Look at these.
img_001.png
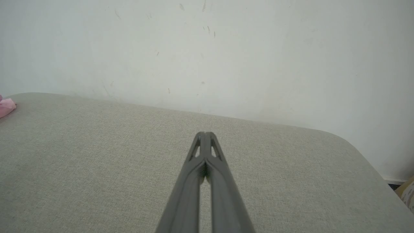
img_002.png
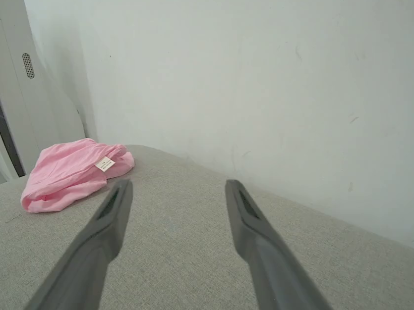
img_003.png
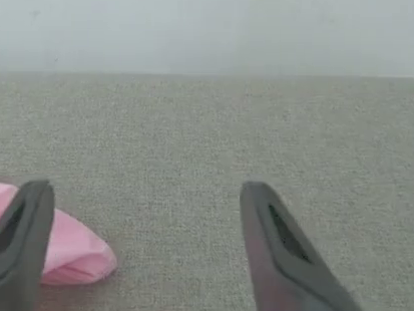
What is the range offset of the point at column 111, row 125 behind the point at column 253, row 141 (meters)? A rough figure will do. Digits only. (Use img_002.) 0.41
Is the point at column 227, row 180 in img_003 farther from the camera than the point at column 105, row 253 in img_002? yes
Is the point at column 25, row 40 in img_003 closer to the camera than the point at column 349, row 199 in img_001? no
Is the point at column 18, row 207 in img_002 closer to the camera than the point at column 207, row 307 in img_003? no
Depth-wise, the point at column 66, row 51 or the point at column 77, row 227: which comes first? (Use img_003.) point at column 77, row 227
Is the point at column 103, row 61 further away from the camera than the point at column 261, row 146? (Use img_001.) yes
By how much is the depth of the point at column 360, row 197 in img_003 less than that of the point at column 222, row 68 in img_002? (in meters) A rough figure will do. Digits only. 0.26
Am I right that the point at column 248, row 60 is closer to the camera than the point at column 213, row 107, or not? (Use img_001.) yes
